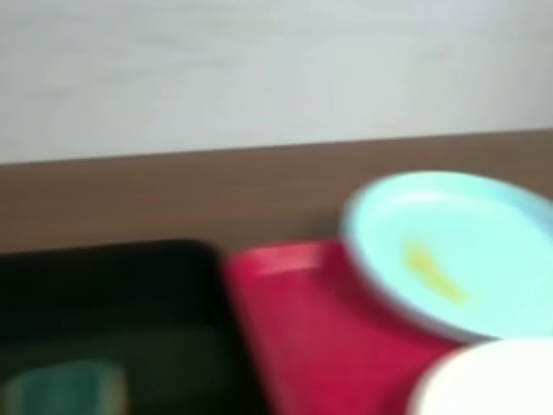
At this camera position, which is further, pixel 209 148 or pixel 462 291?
pixel 209 148

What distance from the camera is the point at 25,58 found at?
56.4cm

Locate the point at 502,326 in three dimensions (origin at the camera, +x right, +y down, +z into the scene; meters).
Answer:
(0.147, 0.078, 0.404)

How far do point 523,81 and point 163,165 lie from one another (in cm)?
43.3

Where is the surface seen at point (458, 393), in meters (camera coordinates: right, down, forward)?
(0.097, 0.100, 0.331)

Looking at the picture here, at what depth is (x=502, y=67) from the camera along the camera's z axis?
2.345 feet

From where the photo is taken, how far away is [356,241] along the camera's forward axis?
0.435 metres

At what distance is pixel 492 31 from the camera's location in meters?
0.692

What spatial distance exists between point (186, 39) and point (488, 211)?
0.321m

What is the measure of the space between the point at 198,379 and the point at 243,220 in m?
0.195

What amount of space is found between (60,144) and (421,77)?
39.1 centimetres

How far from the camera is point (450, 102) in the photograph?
0.715 meters

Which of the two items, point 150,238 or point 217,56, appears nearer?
point 150,238

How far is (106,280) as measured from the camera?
0.396m

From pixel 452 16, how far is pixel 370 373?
0.452 metres

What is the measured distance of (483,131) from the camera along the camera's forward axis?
746mm

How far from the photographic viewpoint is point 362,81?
2.204 ft

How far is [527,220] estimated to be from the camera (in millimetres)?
502

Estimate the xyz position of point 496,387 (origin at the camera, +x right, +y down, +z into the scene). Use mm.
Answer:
(122, 100, 344)

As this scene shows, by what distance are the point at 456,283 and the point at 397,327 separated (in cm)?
6.5

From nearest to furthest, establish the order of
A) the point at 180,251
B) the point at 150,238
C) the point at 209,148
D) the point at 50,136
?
1. the point at 180,251
2. the point at 150,238
3. the point at 50,136
4. the point at 209,148

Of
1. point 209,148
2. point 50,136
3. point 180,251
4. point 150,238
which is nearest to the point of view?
point 180,251

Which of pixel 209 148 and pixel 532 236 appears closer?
pixel 532 236
